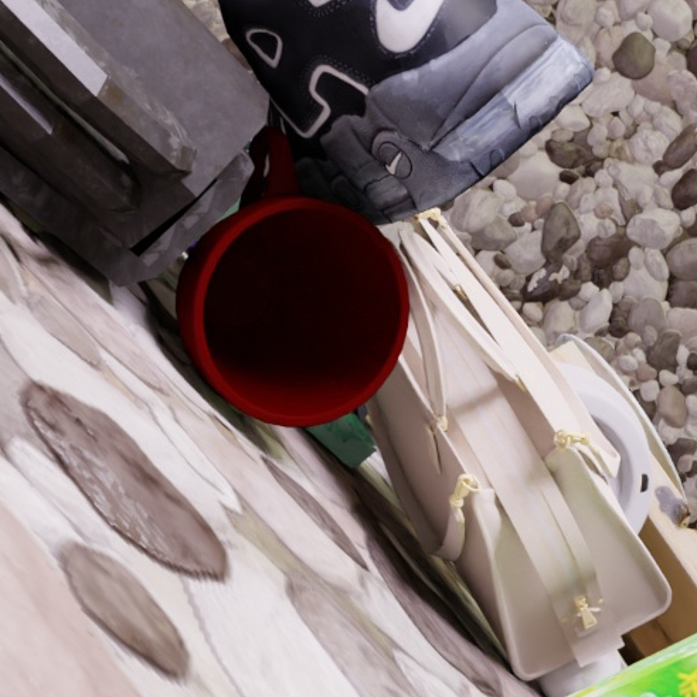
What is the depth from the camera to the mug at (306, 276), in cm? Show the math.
Edges: (213, 226), (377, 391)
Physical size across the view ≈ 9.4 cm
Apparent size = √((377 - 213)² + (391 - 226)²) = 233 px
Focal length ≈ 1300 px
Distance from the camera = focal length × physical size / apparent size = 1300 × 9.4 / 233 = 52.4 cm
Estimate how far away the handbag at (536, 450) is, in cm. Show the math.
Edges: (387, 230), (652, 620)
Physical size across the view ≈ 21.2 cm
Apparent size = √((652 - 387)² + (620 - 230)²) = 472 px
Distance from the camera = focal length × physical size / apparent size = 1300 × 21.2 / 472 = 58.4 cm
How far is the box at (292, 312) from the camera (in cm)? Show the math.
Edges: (292, 194), (292, 428)
Physical size across the view ≈ 12.5 cm
Apparent size = 428 - 194 = 234 px
Distance from the camera = focal length × physical size / apparent size = 1300 × 12.5 / 234 = 69.4 cm
